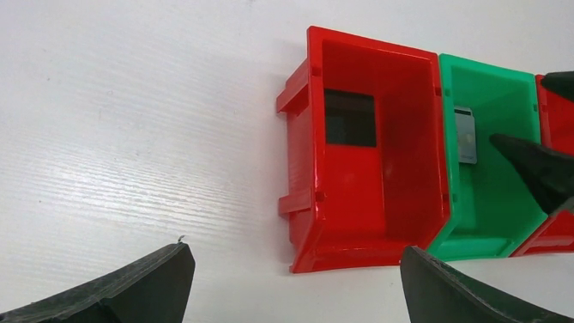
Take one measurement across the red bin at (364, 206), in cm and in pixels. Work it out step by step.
Actual size ≈ 18.2 cm
Edge pixels: (351, 35), (368, 265)
Size in pixels = √((368 − 351)² + (265 − 35)²) = 231 px
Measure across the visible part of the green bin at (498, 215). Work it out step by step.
Actual size ≈ 17.8 cm
Edge pixels: (486, 257), (497, 67)
Size in pixels = √((497 − 486)² + (257 − 67)²) = 190 px
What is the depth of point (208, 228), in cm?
29.8
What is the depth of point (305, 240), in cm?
26.9
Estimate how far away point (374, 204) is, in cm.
36.4
